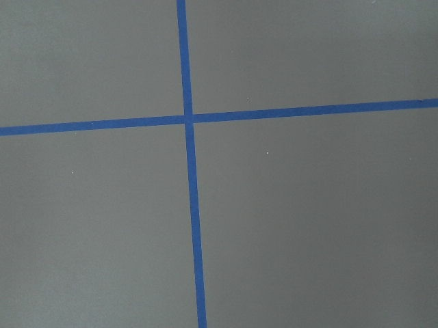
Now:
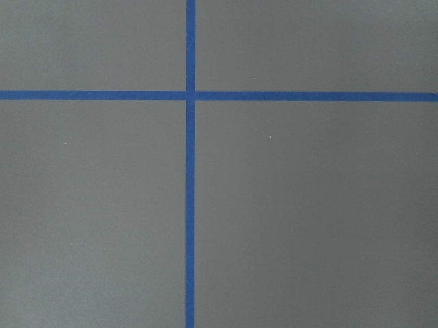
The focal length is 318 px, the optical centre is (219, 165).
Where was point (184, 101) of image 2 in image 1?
[183, 124]
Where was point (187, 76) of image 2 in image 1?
[184, 101]
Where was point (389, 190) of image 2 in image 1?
[386, 196]
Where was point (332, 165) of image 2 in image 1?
[329, 176]
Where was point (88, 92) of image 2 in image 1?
[91, 122]
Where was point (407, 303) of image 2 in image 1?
[413, 305]
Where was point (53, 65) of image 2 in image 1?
[56, 100]
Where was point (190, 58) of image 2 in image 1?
[186, 83]
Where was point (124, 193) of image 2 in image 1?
[131, 216]
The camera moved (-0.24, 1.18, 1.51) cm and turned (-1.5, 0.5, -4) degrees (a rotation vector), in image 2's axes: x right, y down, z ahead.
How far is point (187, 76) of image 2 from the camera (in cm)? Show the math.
In image 1: (184, 101)
Lens distortion: small
Corrected for the turn = (184, 101) rotated by (1.5, -0.5, 4) degrees = (186, 90)
Shift in y = 90 - 76 = 14 px
Pixels from centre = 90 - 165 = -75 px
Depth = (focal length * move down - pixels from centre * move ahead) / shift = (318 * 1.18 - (-75) * 1.51) / 14 = (375.24 - (-113.25)) / 14 = 488.49 / 14 = 34.9 cm
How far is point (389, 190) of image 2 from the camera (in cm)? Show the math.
In image 1: (386, 196)
Lens distortion: small
Corrected for the turn = (386, 196) rotated by (1.5, -0.5, 4) degrees = (380, 199)
Shift in x = 380 - 389 = -9 px, too small to triangulate
Estimated depth ~ 35.7 cm
